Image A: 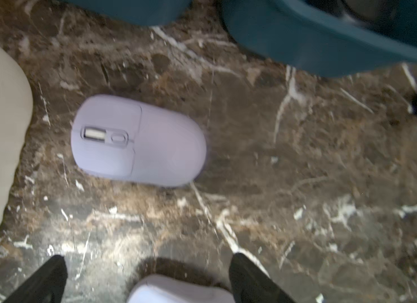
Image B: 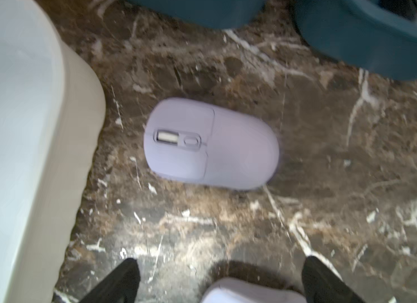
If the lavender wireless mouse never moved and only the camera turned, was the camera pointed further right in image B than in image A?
No
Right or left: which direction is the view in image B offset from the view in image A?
Left
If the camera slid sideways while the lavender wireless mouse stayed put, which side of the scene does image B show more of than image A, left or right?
Left
